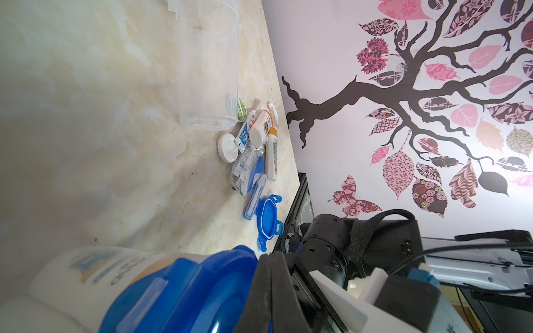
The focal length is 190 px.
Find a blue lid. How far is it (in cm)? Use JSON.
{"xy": [269, 226], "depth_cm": 43.2}
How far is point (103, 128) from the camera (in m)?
0.163
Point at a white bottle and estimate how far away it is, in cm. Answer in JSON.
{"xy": [271, 168], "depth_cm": 43.1}
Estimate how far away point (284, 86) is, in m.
0.674
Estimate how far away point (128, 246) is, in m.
0.172
